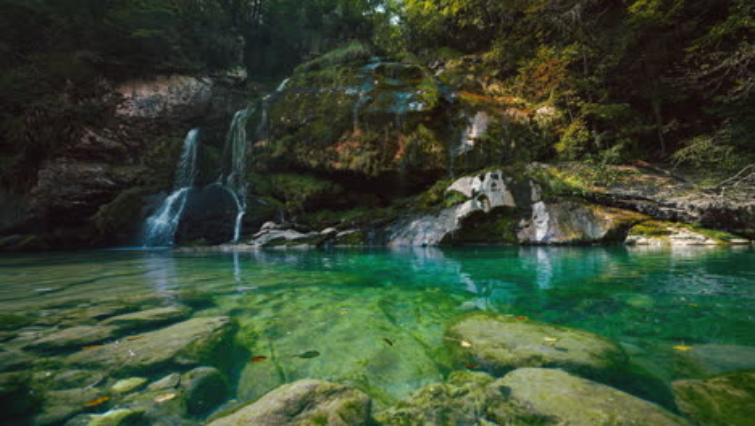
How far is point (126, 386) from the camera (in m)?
1.537
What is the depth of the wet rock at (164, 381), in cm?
155.9
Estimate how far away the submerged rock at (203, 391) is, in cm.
155.4
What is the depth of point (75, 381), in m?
1.563
